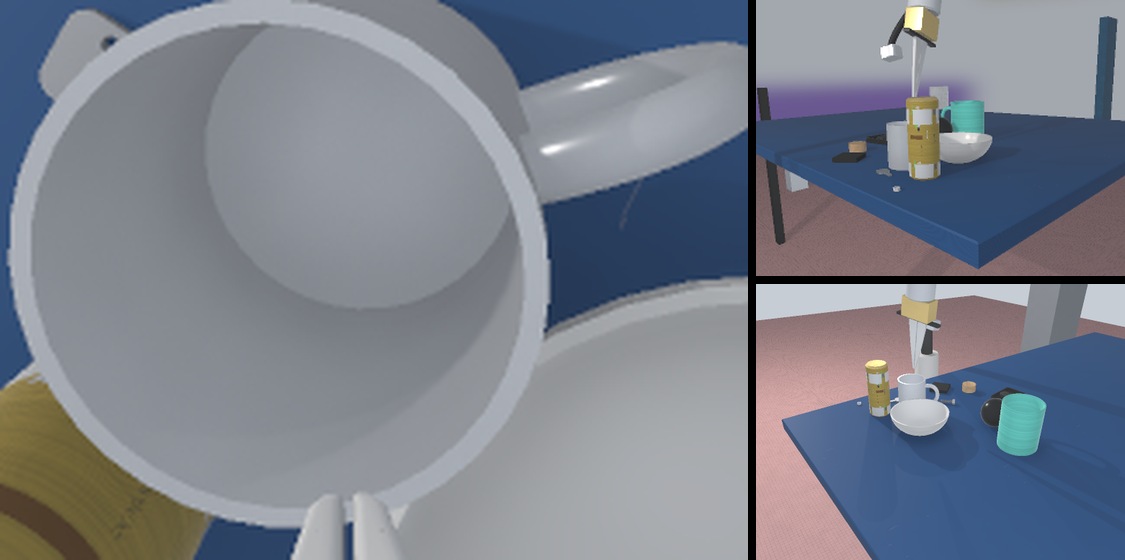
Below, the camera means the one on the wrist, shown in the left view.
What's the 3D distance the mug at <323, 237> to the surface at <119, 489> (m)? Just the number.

0.065

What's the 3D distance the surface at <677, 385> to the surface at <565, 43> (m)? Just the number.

0.074

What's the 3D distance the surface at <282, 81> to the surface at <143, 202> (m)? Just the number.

0.044

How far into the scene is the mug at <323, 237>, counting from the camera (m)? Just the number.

0.209

